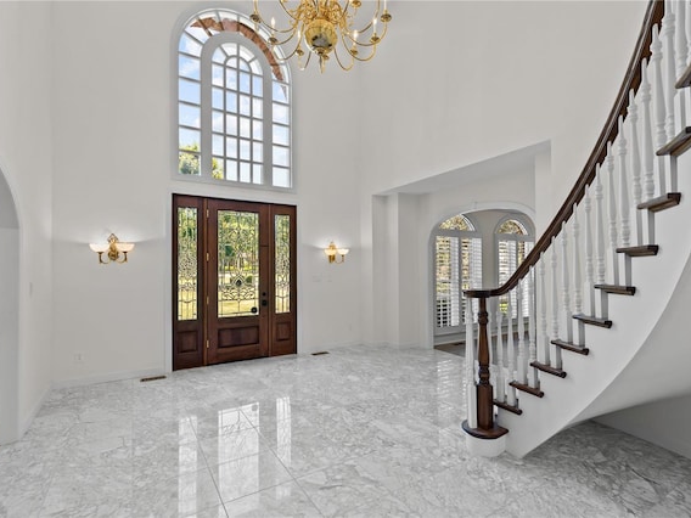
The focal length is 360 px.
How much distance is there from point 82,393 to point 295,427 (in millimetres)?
2806

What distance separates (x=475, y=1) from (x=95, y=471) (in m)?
6.18

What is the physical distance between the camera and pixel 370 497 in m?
2.27

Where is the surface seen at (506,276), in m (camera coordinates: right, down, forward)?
(3.53, 0.39, 8.01)

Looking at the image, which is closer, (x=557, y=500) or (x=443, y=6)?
(x=557, y=500)

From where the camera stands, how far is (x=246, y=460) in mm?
2727

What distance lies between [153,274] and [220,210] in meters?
1.31

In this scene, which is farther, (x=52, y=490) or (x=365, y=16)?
(x=365, y=16)

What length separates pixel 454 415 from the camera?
3.51 meters

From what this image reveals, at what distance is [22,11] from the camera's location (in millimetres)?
3283

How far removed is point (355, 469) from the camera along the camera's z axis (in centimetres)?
258

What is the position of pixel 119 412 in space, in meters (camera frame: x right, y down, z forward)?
(-2.28, 1.56, 3.66)

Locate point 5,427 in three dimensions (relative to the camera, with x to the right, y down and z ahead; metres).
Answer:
(-2.84, 1.41, 3.01)

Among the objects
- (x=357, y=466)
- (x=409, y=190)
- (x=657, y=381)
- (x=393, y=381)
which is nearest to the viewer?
(x=657, y=381)

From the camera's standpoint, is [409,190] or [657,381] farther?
[409,190]

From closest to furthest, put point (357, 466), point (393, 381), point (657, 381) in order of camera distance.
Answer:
1. point (657, 381)
2. point (357, 466)
3. point (393, 381)

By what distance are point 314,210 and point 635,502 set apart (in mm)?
5226

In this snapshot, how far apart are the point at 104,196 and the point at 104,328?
5.65 ft

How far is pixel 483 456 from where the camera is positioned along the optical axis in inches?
107

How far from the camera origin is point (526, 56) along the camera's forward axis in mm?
4064

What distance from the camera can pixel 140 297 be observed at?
490 centimetres

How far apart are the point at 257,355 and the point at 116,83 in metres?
4.33

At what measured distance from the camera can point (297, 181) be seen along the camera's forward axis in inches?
243
